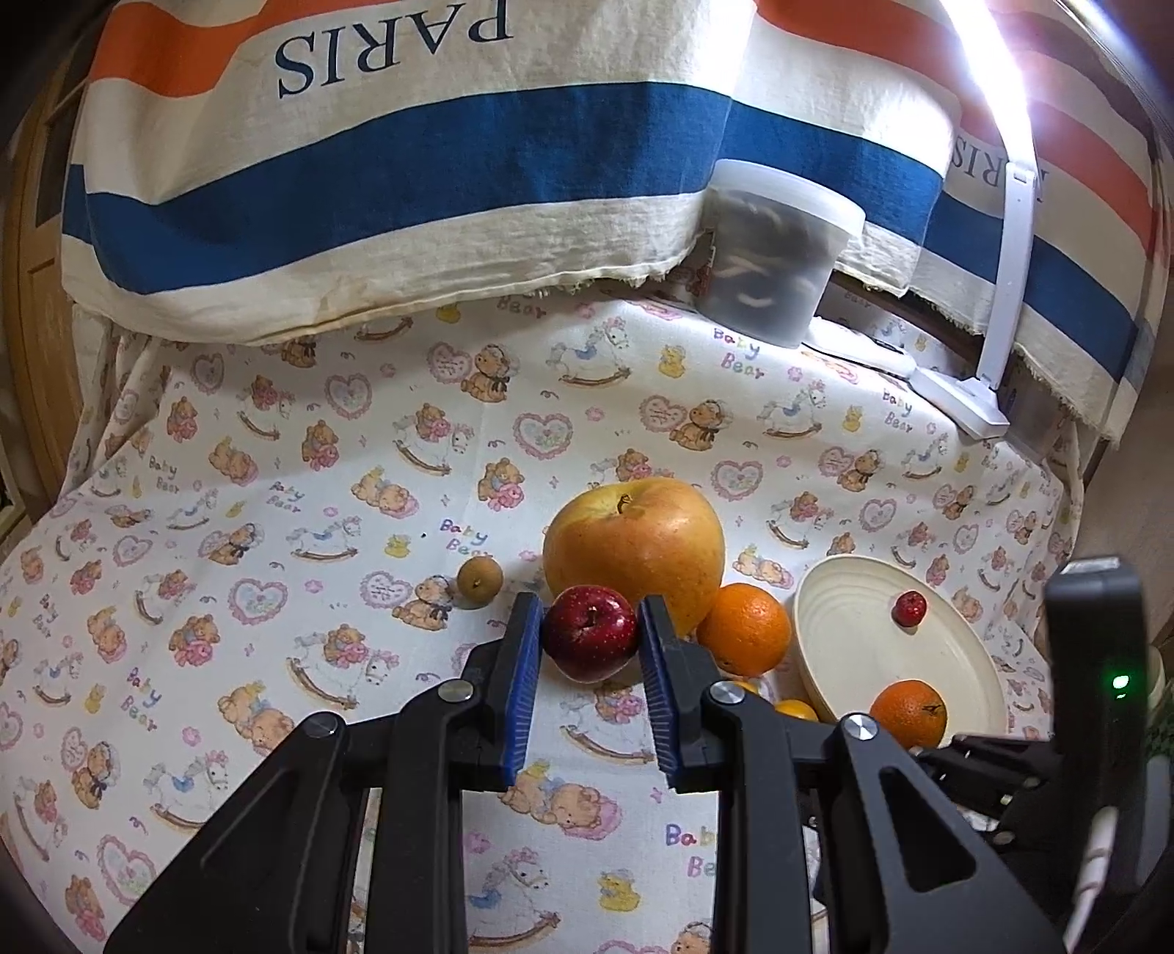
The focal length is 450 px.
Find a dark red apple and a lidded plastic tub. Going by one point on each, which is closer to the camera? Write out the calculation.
Dark red apple: at (591, 646), depth: about 10.6 cm
Lidded plastic tub: at (778, 250), depth: about 22.2 cm
Depths: 10.6 < 22.2
Closer to the camera: dark red apple
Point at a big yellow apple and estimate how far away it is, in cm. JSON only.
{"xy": [635, 547], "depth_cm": 17.7}
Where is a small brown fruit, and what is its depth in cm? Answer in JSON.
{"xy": [479, 574], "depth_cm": 22.1}
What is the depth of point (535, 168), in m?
0.17
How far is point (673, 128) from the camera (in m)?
0.17
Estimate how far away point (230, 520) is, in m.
0.23
